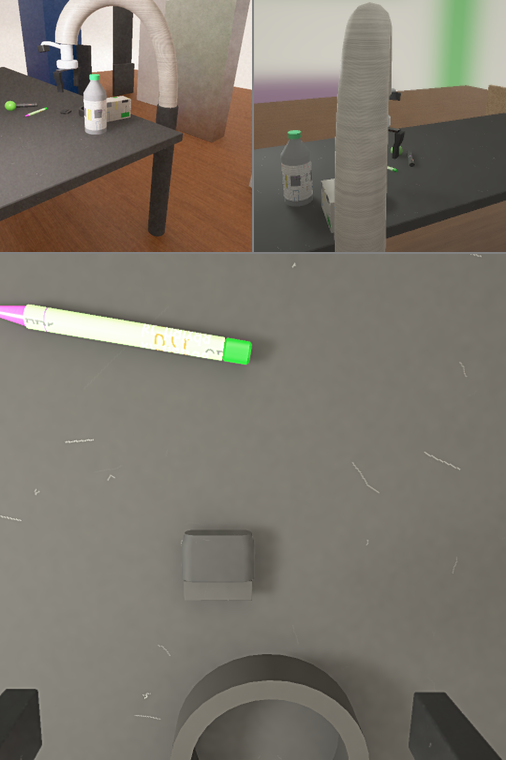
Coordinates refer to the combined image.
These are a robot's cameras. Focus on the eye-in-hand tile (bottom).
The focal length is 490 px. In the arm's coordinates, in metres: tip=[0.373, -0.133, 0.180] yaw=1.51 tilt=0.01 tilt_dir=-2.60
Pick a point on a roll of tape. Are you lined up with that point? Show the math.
Roll of tape: at (264, 685)
Going straight down, the gripper lands at: (229, 593)
Gap right in the picture ≈ 0.017 m
Gap up in the picture ≈ -0.035 m
Picture right, in the arm's axes = (cos(yaw), sin(yaw)) = (cos(1.51), sin(1.51)) = (0.061, 0.998)
Picture up, in the arm's axes = (-sin(yaw), cos(yaw)) = (-0.998, 0.061)
Move = gap right × picture right + gap up × picture up = 0.017 × (0.061, 0.998) + (-0.035) × (-0.998, 0.061) = (0.036, 0.015) m
Target = tip + move = (0.373, -0.133) + (0.036, 0.015) = (0.409, -0.118) m
Distance to move = √(0.036² + 0.015²) = 0.039 m
Lined up (within 0.02 m)? 0.039 ≥ 0.02, so no
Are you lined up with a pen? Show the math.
Pen: at (126, 332)
Going straight down, the gripper lands at: (229, 593)
Gap right in the picture ≈ -0.045 m
Gap up in the picture ≈ 0.119 m
Picture right, in the arm's axes = (cos(yaw), sin(yaw)) = (cos(1.51), sin(1.51)) = (0.061, 0.998)
Picture up, in the arm's axes = (-sin(yaw), cos(yaw)) = (-0.998, 0.061)
Move = gap right × picture right + gap up × picture up = -0.045 × (0.061, 0.998) + 0.119 × (-0.998, 0.061) = (-0.122, -0.038) m
Target = tip + move = (0.373, -0.133) + (-0.122, -0.038) = (0.251, -0.171) m
Distance to move = √((-0.122)² + (-0.038)²) = 0.128 m
Lined up (within 0.02 m)? 0.128 ≥ 0.02, so no
